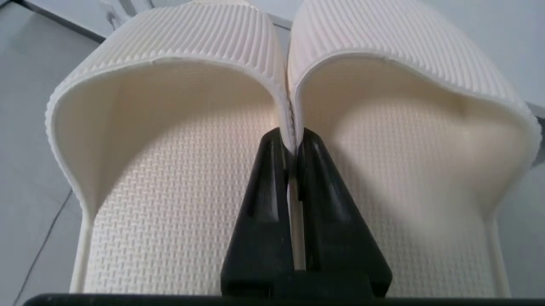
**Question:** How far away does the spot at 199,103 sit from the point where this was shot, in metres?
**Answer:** About 0.233 metres.

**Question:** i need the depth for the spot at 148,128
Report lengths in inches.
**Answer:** About 8.5 inches.

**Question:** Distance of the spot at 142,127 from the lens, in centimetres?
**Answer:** About 21.4 centimetres.

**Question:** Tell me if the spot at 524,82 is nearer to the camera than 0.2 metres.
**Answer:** Nope.

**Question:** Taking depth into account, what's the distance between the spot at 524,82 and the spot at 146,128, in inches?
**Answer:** About 19.9 inches.

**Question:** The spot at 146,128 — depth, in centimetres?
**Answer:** About 21.5 centimetres.

